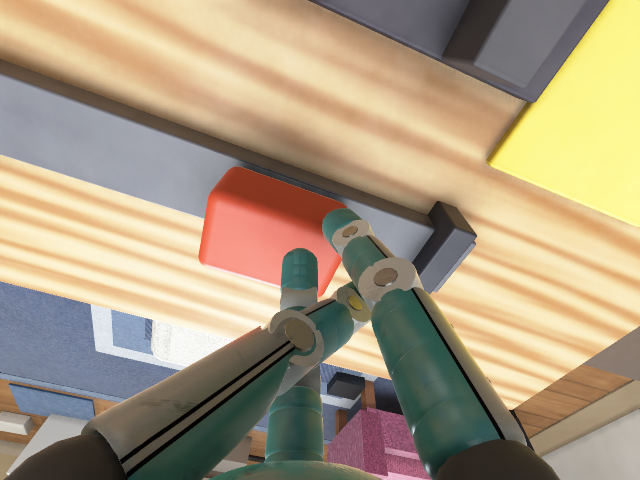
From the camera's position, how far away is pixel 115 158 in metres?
0.21

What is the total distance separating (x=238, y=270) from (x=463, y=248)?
0.533 feet

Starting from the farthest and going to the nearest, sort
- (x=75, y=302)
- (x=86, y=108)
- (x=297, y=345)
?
(x=75, y=302), (x=86, y=108), (x=297, y=345)

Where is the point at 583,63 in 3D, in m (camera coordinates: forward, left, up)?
(0.180, -0.162, 0.108)

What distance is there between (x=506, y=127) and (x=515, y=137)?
0.01 m

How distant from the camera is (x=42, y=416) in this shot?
7.388 ft

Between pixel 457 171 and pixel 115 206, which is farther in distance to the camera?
pixel 115 206

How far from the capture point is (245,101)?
20.8cm

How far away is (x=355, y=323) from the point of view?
4.06 inches

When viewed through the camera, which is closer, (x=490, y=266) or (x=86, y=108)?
(x=86, y=108)

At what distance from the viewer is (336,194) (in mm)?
219

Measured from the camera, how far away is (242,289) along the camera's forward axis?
0.31m

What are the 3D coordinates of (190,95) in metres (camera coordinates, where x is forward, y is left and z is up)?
(0.207, 0.091, 0.102)

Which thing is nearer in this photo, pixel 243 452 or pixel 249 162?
pixel 249 162

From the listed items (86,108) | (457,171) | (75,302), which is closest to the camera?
(86,108)

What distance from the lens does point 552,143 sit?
20.7 centimetres

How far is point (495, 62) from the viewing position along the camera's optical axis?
0.429ft

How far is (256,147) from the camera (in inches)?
8.90

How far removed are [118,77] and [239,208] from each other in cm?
13.7

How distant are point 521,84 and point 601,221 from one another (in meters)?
0.20

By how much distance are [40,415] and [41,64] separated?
318.0 centimetres

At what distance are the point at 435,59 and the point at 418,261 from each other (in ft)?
0.47

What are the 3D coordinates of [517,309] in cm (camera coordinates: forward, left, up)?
(31.4, -21.1, -7.4)
